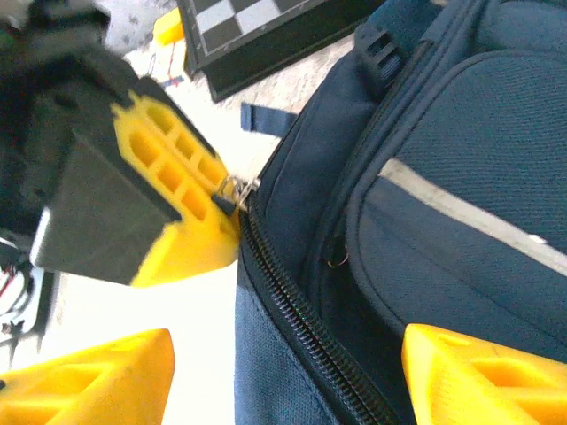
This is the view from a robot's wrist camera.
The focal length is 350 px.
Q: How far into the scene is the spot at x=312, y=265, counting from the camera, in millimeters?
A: I'd estimate 160 mm.
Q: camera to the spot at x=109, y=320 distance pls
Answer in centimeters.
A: It's 27.9 cm away.
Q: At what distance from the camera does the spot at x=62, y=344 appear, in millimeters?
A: Approximately 284 mm.
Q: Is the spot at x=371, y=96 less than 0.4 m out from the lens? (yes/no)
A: Yes
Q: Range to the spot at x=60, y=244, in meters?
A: It's 0.102 m away.
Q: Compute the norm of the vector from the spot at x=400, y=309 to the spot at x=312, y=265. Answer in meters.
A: I get 0.043 m.
